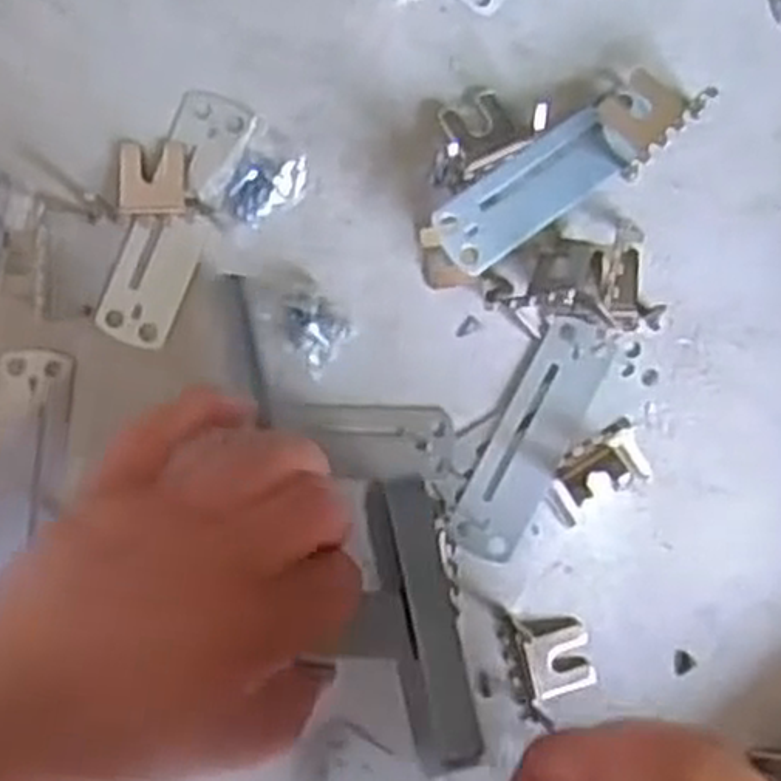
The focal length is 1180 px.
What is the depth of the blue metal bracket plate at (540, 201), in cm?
43.1
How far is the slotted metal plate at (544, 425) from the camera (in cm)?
44.9
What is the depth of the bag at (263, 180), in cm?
43.7
